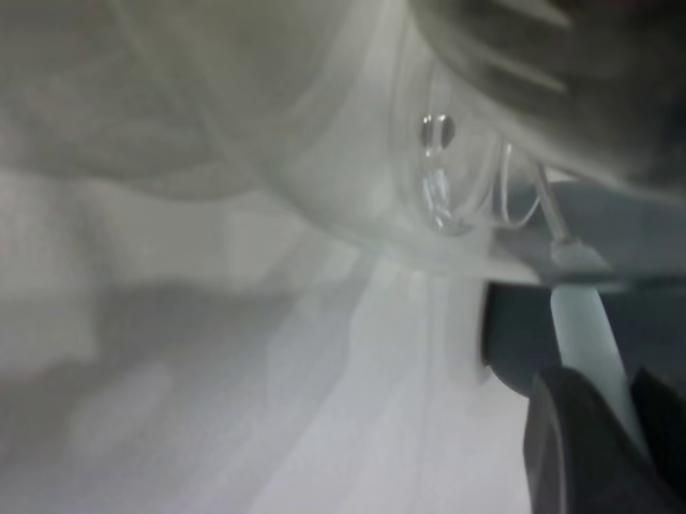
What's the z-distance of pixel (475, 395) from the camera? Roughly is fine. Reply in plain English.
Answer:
29 cm or so.
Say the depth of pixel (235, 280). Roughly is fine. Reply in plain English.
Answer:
13 cm.
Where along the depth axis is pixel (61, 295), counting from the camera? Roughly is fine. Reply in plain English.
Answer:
Pixel (61, 295) sits about 9 cm away.
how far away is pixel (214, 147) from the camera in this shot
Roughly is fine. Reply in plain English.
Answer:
It's about 11 cm away.
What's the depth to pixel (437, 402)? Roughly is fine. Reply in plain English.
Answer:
Depth: 25 cm.
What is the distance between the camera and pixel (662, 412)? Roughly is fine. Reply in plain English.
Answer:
Approximately 10 cm.
